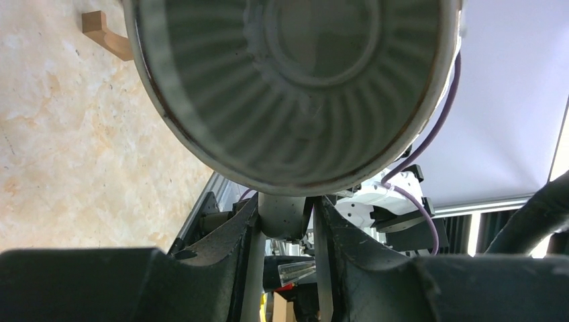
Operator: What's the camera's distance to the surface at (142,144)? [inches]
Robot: Around 16.9 inches
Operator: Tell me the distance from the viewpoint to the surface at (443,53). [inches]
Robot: Around 3.0 inches
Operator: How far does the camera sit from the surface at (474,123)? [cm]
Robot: Around 79.0 centimeters
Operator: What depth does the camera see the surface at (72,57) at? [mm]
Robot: Around 316 millimeters
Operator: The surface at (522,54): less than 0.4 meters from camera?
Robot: No
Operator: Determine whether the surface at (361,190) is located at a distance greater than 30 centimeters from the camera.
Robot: Yes
